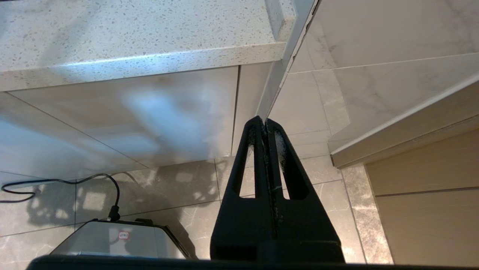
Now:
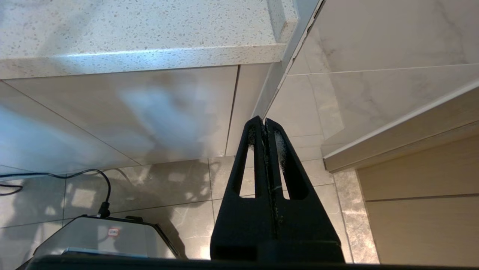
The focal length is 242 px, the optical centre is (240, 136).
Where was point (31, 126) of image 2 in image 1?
[38, 134]
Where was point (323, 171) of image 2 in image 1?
[330, 168]
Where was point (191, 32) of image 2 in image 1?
[188, 35]
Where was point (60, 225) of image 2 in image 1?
[72, 229]
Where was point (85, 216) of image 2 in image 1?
[95, 220]
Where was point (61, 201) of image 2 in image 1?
[73, 205]
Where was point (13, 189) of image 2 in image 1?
[26, 195]
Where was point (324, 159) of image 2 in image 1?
[331, 155]
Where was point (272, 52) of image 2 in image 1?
[272, 51]
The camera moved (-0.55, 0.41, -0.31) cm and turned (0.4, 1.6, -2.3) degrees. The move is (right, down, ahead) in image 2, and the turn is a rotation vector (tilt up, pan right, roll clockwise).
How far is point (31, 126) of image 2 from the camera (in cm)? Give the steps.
Same point in image 1: (38, 134)
Lens distortion: small
With the camera's turn undone = (38, 134) rotated by (-0.4, -1.6, 2.3) degrees = (27, 127)
Shift in x = 27 - 31 = -4 px, too small to triangulate
Depth: about 50.5 cm
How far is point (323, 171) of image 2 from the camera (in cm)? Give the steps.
Same point in image 1: (330, 168)
Lens distortion: small
With the camera's turn undone = (330, 168) rotated by (-0.4, -1.6, 2.3) degrees = (321, 173)
Shift in x = 321 - 323 = -2 px, too small to triangulate
Depth: about 122.3 cm
